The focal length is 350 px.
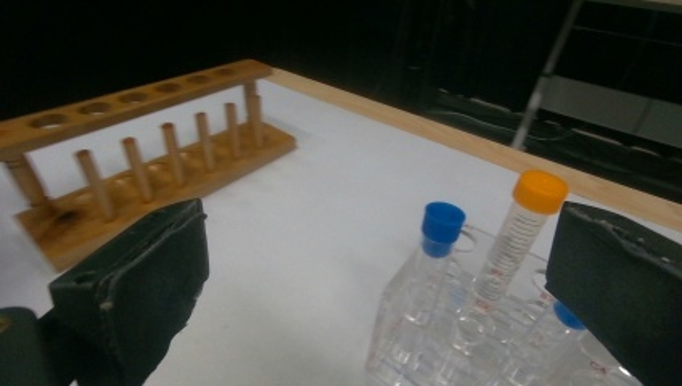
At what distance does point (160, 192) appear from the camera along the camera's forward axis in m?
0.299

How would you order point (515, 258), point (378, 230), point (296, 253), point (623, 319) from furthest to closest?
1. point (378, 230)
2. point (296, 253)
3. point (515, 258)
4. point (623, 319)

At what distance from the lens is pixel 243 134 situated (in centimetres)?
38.2

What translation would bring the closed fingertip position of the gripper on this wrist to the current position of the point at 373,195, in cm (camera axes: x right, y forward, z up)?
(2.4, 22.6, 0.4)

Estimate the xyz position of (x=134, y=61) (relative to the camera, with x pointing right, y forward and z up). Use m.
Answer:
(-0.584, 0.984, 0.370)

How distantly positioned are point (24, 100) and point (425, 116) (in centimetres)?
164.2

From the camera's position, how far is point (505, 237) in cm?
17.4

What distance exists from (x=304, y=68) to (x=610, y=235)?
1.674m

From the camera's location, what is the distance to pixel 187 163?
0.334 metres

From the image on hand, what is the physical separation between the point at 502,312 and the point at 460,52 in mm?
2122

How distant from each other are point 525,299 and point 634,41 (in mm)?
1834

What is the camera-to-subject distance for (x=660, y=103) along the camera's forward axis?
1.299 m

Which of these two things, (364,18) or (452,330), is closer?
(452,330)

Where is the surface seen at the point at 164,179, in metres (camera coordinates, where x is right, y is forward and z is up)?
(-0.157, 0.313, 0.012)

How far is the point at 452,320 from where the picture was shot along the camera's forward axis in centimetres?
15.7

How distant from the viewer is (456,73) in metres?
2.085

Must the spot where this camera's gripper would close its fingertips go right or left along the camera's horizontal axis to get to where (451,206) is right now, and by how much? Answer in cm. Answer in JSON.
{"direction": "right", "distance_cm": 3.8}

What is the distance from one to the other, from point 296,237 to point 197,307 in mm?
91

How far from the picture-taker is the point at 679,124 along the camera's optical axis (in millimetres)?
1294

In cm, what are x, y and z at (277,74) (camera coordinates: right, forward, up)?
(-11.5, 63.9, 21.5)

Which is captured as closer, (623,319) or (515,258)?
(623,319)

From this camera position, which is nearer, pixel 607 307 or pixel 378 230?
pixel 607 307

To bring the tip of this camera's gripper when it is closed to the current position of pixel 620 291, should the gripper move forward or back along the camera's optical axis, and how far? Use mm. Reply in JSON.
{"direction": "back", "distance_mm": 44}

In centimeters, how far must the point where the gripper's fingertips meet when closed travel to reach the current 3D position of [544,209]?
9.1

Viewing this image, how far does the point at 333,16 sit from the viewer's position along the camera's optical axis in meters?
1.457

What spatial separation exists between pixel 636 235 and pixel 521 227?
10.1 centimetres

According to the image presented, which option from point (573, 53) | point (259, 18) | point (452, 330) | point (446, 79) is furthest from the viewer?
point (446, 79)
